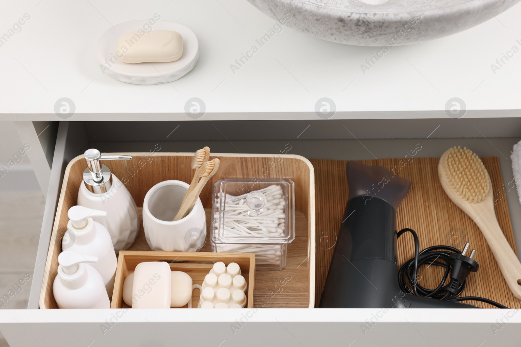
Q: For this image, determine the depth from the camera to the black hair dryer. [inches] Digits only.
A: 37
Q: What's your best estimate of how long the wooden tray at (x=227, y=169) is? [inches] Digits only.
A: 14
